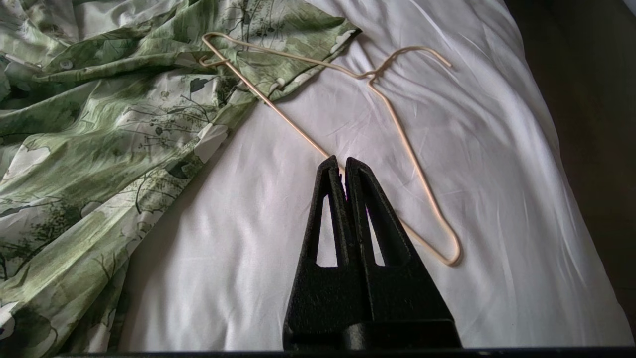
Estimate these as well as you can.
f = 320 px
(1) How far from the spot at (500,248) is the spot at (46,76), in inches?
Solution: ~19 inches
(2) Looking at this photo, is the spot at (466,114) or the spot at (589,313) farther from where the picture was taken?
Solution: the spot at (466,114)
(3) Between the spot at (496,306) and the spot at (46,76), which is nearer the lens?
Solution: the spot at (496,306)
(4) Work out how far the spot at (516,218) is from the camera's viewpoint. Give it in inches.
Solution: ~11 inches
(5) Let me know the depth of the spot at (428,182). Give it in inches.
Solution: ~12 inches
